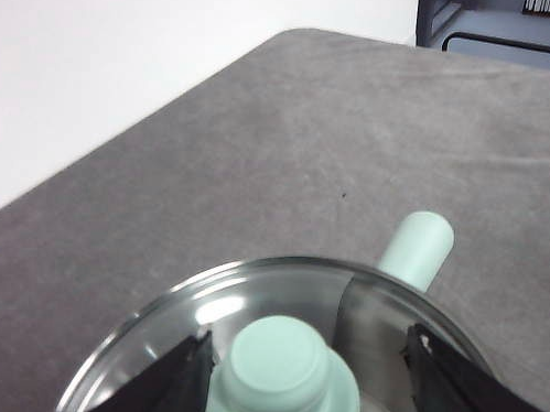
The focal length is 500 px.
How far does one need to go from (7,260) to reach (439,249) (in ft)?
1.218

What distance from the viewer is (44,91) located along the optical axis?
517 mm

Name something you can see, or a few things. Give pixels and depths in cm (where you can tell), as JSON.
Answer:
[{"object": "mint-green knob", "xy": [280, 392], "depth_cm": 13.4}, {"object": "glass lid", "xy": [280, 344]}]

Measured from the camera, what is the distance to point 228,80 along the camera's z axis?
69.4 centimetres

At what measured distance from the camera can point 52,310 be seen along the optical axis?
0.404 metres

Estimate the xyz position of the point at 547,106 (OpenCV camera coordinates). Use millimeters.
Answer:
(328, -121, 590)

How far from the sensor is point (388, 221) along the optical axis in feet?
1.487

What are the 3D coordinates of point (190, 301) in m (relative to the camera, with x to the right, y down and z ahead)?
(-0.036, 0.041, 0.218)

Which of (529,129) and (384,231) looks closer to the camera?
(384,231)

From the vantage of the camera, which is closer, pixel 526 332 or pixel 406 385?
pixel 406 385

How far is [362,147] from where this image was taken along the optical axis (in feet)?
1.806

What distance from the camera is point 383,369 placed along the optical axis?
206 mm

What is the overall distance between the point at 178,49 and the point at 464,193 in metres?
0.395

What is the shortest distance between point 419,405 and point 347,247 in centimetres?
32.7

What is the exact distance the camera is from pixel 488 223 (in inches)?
17.46

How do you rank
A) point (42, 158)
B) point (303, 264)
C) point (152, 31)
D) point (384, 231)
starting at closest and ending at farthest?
point (303, 264)
point (384, 231)
point (42, 158)
point (152, 31)

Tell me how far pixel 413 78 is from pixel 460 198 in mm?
254

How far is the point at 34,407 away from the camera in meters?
0.340
